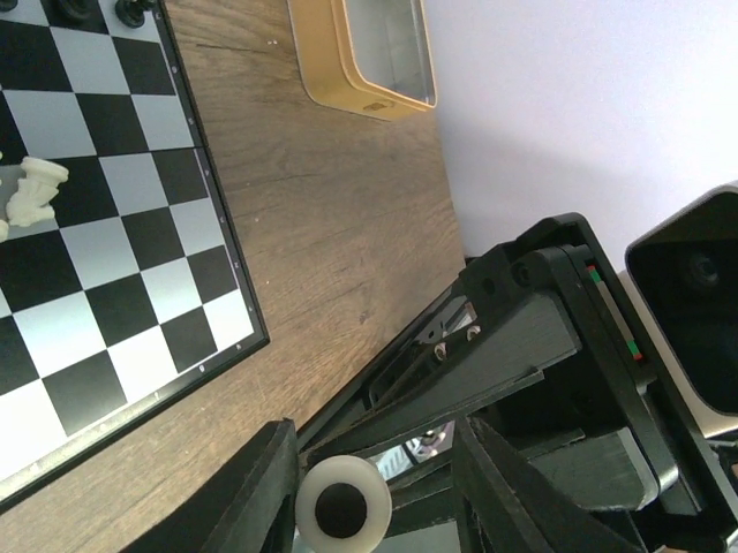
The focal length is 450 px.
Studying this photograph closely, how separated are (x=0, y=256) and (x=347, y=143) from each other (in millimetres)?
332

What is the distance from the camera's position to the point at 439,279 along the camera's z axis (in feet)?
2.074

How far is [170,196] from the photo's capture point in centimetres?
26.9

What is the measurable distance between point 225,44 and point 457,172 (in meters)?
0.469

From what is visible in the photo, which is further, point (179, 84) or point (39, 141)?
point (179, 84)

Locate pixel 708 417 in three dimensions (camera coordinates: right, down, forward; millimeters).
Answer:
(94, 38, 125)

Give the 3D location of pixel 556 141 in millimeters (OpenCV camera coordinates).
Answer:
(267, -204, 657)

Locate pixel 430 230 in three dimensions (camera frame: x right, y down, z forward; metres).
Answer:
(0.079, -0.068, 0.624)

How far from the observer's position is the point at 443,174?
68.0 centimetres

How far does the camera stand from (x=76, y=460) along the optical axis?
213 millimetres

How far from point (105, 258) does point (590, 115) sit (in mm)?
631

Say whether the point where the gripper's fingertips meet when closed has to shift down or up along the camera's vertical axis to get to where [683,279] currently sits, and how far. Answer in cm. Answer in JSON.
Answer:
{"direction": "up", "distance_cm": 3.5}

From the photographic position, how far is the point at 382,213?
516mm

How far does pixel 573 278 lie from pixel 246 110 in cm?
30.4

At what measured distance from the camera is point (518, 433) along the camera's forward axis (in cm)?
14.9

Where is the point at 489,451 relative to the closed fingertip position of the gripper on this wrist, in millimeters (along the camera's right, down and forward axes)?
(18, -7, -21)

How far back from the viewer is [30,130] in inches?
8.25

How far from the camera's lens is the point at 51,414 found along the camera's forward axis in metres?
0.206

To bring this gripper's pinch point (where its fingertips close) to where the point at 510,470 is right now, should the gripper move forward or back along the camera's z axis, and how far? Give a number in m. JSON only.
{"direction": "back", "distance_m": 0.028}

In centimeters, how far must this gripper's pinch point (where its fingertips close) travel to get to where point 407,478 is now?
4.2

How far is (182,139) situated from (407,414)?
24.3 centimetres

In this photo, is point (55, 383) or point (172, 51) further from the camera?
point (172, 51)

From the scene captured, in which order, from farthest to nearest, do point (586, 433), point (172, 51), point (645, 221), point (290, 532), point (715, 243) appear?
point (645, 221), point (172, 51), point (586, 433), point (715, 243), point (290, 532)

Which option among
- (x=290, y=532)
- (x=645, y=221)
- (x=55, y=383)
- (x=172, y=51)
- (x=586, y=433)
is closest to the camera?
(x=290, y=532)

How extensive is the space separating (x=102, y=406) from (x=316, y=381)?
7.50 inches

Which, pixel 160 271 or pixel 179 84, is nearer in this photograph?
pixel 160 271

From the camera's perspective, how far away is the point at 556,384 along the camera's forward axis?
13.4 cm
